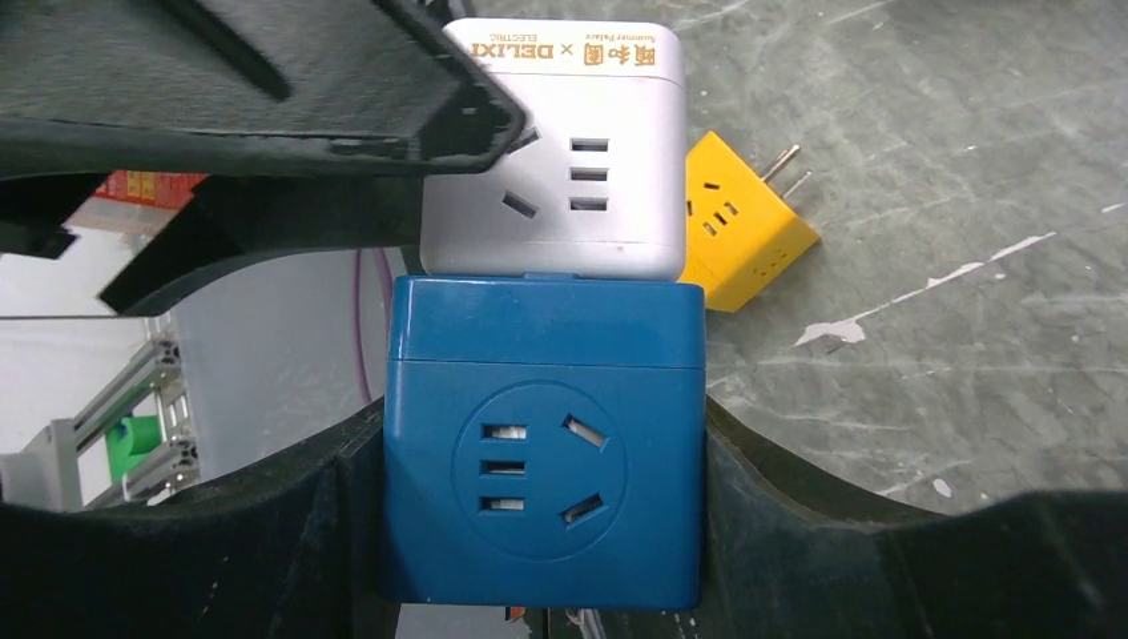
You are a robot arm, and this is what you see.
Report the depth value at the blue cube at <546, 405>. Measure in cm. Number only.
10.4
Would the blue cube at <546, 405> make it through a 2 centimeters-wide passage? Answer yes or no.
No
